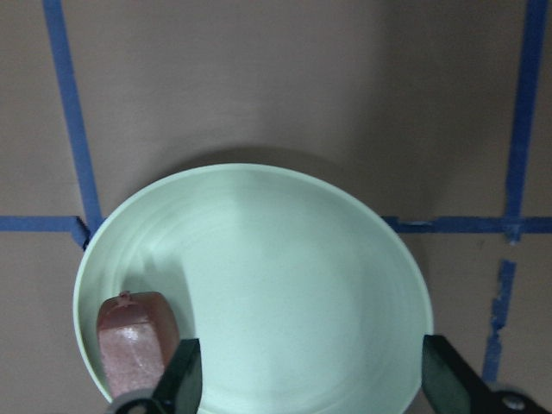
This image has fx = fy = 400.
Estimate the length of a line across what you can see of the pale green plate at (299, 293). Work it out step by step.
Actual span ≈ 18.7 cm
Edge pixels: (75, 288), (425, 288)
Span in the image = 425 - 75 = 350 px
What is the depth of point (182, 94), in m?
0.211
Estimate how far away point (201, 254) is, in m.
0.234
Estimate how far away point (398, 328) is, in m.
0.230
